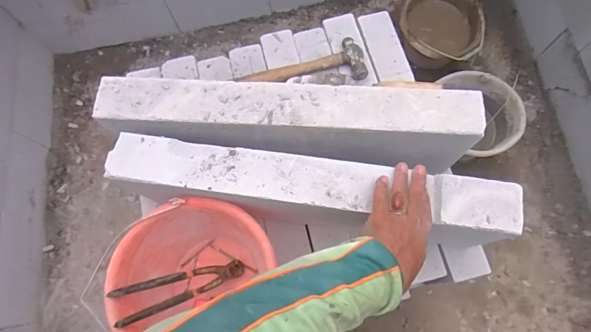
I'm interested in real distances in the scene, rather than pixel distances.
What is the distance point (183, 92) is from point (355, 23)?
45.2 cm

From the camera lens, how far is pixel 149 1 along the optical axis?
4.380 feet

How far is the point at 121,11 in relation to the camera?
134.5 centimetres

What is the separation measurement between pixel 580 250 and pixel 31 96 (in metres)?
1.883

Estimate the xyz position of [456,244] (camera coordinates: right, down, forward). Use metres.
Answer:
(0.288, 0.140, 0.679)

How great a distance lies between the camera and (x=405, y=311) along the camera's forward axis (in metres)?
1.194

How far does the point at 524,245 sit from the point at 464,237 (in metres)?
0.704

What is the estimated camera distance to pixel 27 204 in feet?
3.913

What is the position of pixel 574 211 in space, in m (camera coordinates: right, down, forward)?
(0.911, 0.150, 1.228)

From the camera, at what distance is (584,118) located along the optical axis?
3.869ft

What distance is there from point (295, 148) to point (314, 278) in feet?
0.959

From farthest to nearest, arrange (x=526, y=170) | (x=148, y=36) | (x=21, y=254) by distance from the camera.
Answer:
1. (x=148, y=36)
2. (x=526, y=170)
3. (x=21, y=254)

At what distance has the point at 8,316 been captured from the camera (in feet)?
3.736

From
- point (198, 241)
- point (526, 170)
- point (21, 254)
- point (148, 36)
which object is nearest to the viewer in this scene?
point (198, 241)

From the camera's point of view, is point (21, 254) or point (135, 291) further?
point (21, 254)

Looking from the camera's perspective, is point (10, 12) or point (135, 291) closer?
point (135, 291)

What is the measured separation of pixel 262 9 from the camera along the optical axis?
1.472 metres

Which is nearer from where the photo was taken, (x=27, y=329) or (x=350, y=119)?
(x=350, y=119)

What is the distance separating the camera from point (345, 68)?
815 mm

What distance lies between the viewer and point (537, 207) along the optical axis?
1267 mm

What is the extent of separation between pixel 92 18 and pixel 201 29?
376 millimetres

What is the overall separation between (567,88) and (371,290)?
122.7cm

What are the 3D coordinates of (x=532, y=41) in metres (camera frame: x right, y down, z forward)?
(0.854, -0.450, 1.345)
